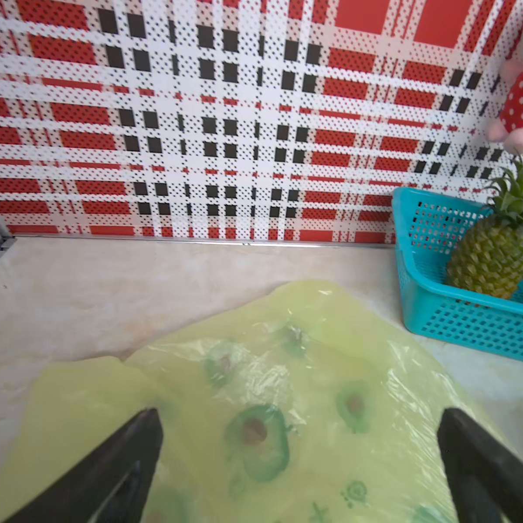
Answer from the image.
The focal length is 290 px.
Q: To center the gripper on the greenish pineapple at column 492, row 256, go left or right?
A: right
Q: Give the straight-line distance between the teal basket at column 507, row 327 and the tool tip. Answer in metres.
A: 0.352
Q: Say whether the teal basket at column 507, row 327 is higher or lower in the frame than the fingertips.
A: higher
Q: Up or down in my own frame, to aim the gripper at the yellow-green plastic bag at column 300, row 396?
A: down
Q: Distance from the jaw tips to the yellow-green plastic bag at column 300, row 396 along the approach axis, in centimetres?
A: 15.6
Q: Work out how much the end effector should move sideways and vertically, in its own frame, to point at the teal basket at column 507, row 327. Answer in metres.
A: right by 0.247 / down by 0.136
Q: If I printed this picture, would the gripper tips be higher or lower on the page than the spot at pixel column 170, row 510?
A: higher
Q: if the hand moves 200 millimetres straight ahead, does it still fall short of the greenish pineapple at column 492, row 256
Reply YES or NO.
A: YES
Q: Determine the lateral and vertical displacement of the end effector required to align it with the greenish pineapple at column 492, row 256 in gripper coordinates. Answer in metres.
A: right by 0.268 / down by 0.093
